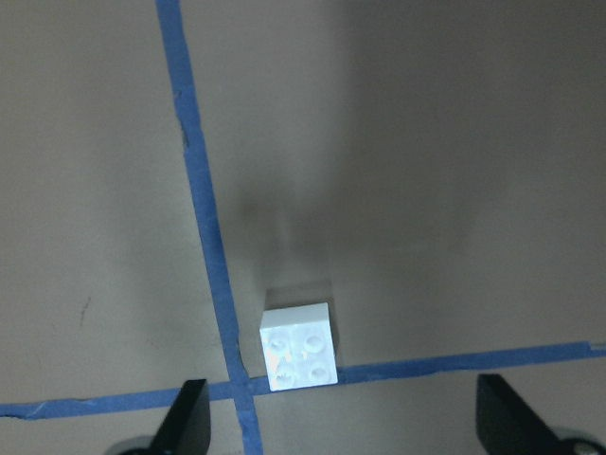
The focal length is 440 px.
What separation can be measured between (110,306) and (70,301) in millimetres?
20

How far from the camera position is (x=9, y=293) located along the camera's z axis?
21.6cm

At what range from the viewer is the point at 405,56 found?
0.19m

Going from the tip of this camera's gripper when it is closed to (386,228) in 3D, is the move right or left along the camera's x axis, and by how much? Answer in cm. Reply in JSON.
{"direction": "right", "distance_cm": 2.6}

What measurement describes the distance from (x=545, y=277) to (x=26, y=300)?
9.98 inches

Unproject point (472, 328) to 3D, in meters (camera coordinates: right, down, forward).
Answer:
(0.083, 0.049, 0.217)

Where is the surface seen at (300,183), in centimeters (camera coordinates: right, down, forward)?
(-0.2, -2.1, 20.1)

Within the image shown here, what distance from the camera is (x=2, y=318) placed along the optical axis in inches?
8.64

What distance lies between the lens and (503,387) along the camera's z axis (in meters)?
0.13

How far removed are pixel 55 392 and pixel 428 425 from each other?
0.644 ft

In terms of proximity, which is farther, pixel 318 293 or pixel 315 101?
pixel 318 293

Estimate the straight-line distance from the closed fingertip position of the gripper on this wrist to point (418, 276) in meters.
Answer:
0.07

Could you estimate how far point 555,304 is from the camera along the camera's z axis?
214 millimetres

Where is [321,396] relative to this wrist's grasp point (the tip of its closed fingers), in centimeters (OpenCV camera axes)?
(-0.4, 2.9, 6.8)

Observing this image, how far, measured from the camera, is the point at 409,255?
8.20 inches

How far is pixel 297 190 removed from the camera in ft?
0.66

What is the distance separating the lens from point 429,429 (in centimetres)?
23.1

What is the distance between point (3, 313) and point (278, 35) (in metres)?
0.19

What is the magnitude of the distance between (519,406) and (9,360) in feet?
0.77

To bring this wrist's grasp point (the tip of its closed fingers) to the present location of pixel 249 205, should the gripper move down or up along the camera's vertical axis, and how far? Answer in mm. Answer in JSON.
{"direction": "up", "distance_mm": 69}

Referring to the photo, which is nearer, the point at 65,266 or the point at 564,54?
the point at 564,54

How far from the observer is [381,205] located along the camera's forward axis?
0.20 m

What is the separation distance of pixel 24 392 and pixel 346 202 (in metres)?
0.20

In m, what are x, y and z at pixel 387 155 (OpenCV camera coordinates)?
(0.037, -0.033, 0.197)
